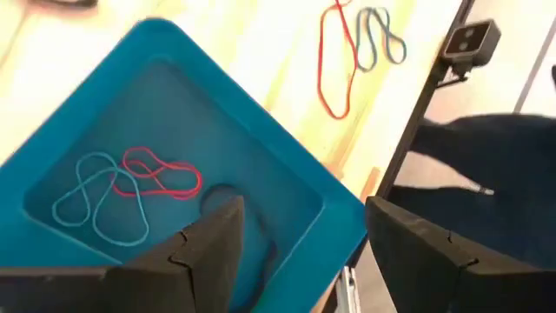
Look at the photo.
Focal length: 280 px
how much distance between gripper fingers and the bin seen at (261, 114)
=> Approx. 12.7 centimetres.
